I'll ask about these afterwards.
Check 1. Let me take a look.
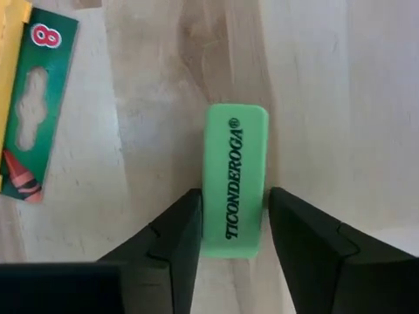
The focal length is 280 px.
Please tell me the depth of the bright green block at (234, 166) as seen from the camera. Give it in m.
0.100m.
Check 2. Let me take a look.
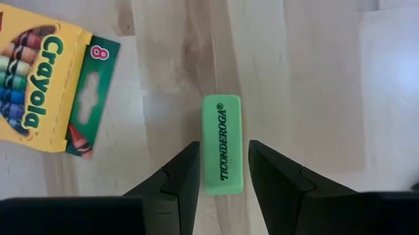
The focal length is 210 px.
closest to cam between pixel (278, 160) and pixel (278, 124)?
That would be pixel (278, 160).
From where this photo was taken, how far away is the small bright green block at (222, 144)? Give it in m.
I'd estimate 0.112m.
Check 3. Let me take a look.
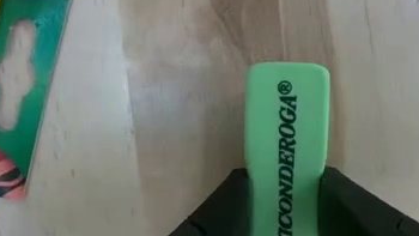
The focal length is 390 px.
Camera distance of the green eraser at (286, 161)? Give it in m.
Depth: 0.098m.
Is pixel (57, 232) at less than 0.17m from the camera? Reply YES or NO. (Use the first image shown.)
YES
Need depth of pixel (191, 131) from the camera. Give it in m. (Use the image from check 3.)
Maybe 0.112m.
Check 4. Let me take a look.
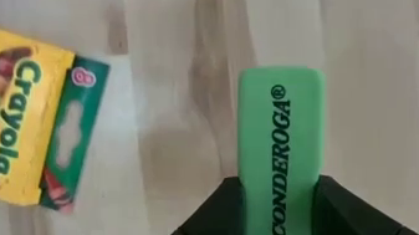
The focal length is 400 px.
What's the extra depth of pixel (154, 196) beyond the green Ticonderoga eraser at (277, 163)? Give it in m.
Estimated 0.090m.
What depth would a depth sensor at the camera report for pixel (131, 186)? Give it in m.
0.188m from the camera.
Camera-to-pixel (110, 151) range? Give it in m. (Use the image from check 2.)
Close to 0.126m.
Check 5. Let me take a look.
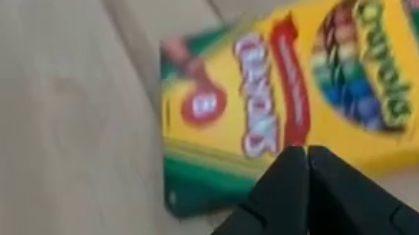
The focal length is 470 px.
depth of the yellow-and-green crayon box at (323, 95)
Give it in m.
Its depth is about 0.157m.
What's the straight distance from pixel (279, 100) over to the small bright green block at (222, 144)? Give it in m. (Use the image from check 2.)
Around 0.045m.
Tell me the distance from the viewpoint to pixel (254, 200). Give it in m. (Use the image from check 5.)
0.079m from the camera.
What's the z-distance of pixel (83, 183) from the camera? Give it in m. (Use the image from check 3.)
Somewhere near 0.116m.
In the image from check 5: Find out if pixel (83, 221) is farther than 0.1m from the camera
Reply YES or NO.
YES
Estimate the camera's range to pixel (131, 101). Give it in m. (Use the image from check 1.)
Maybe 0.106m.
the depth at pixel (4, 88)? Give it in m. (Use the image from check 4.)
The depth is 0.179m.
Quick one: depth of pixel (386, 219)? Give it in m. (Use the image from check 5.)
Maybe 0.069m.
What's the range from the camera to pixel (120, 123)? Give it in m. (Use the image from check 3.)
Somewhere near 0.113m.
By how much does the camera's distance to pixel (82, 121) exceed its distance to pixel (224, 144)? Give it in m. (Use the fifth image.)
Estimated 0.046m.
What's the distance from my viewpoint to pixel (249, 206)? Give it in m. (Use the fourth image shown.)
Its depth is about 0.099m.
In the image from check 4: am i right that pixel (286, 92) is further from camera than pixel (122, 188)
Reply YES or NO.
NO
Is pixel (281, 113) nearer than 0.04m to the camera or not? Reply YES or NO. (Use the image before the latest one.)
NO
